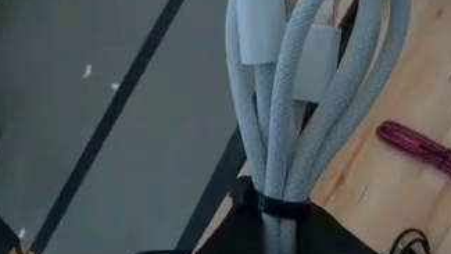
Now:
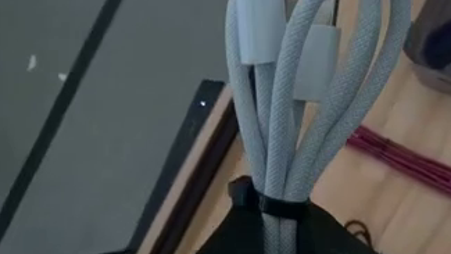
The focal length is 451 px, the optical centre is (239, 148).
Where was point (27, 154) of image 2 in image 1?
[77, 159]
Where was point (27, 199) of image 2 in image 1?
[75, 202]
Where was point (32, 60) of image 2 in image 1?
[88, 68]
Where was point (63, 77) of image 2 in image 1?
[115, 86]
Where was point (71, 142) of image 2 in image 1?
[120, 149]
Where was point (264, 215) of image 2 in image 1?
on the gripper
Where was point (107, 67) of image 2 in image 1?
[158, 78]
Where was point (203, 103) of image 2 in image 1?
hidden
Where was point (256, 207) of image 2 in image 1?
on the gripper
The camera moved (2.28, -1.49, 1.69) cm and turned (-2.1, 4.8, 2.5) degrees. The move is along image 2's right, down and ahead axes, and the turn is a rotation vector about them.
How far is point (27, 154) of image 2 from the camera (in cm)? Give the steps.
Match in image 1: (77, 159)
Lens distortion: small
Without the rotation = (77, 159) rotated by (2.1, -4.8, -2.5) degrees = (33, 151)
Disparity in x = 33 - 27 = 6 px, too small to triangulate
Depth by eye ≈ 175.1 cm
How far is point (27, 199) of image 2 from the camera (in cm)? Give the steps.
Match in image 1: (75, 202)
Lens distortion: small
Without the rotation = (75, 202) rotated by (2.1, -4.8, -2.5) degrees = (34, 195)
Disparity in x = 34 - 27 = 7 px, too small to triangulate
Depth by eye ≈ 171.8 cm
